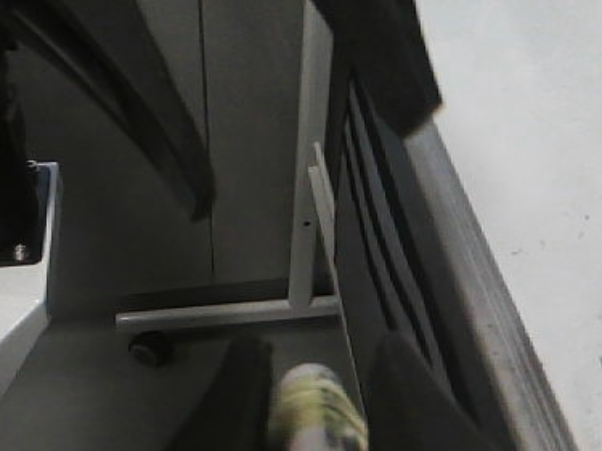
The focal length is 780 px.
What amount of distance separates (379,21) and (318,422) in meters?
0.119

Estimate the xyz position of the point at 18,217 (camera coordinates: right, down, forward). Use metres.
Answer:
(-0.153, -0.005, 0.435)

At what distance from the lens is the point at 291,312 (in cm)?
139.4

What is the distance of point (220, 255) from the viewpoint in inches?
50.88

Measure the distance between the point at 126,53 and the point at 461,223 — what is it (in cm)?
22.5

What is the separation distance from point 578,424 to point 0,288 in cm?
30.6

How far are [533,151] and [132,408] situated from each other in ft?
3.845

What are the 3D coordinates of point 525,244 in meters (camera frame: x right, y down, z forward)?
(0.093, 0.008, 0.323)

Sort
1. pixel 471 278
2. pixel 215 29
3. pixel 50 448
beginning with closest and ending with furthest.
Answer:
pixel 471 278 < pixel 215 29 < pixel 50 448

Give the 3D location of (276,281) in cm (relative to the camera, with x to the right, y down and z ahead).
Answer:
(-4.1, 9.5, 133.8)

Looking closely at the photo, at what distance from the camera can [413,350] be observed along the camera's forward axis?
0.108 m

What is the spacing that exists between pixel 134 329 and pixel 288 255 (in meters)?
0.332

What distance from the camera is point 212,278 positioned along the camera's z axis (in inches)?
52.21

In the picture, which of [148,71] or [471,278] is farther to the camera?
[471,278]

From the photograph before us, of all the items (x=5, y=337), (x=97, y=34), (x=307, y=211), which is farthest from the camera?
(x=307, y=211)

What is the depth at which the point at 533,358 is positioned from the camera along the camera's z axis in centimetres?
29.7

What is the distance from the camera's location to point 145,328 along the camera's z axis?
1419 millimetres

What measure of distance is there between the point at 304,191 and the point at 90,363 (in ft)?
1.870

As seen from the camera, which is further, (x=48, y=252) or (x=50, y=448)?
(x=50, y=448)

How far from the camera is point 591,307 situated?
290 mm

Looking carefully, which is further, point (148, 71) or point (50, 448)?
point (50, 448)

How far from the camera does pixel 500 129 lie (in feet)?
1.192

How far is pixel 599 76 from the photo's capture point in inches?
13.24
